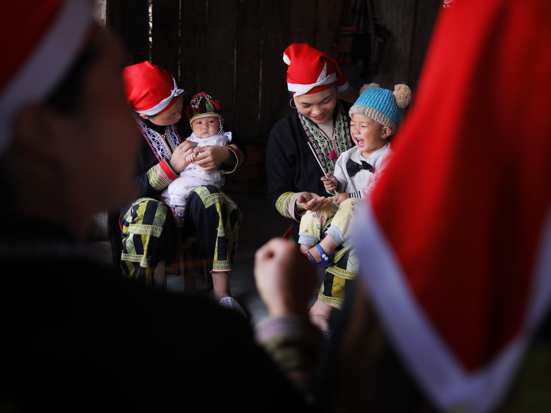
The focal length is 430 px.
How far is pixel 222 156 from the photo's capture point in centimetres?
250

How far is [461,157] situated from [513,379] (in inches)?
11.2

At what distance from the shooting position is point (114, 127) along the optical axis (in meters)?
0.65

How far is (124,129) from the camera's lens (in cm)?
68

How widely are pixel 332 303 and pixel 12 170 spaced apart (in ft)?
6.36

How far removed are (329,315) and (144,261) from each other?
102cm

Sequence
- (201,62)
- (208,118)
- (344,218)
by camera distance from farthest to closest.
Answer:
1. (201,62)
2. (208,118)
3. (344,218)

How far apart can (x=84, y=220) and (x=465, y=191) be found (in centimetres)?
53

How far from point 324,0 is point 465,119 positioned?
5.63 metres

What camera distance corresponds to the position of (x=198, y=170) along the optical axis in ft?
8.51

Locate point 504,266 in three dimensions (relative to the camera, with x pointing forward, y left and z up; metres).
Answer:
(0.52, -0.28, -0.07)

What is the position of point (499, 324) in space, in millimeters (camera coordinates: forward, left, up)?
(522, -273, -143)

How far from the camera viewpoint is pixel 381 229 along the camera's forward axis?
52 cm

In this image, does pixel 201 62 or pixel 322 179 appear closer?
pixel 322 179

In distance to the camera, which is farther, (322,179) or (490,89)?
(322,179)

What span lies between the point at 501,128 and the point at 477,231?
4.8 inches

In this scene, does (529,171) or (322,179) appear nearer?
(529,171)

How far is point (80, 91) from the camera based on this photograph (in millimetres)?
597

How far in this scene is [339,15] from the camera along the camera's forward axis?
5.57 m

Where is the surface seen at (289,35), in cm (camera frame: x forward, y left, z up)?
(553, -18, 219)

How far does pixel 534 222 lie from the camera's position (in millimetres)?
489

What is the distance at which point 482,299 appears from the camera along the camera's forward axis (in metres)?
0.50

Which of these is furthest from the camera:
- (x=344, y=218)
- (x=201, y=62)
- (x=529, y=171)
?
(x=201, y=62)
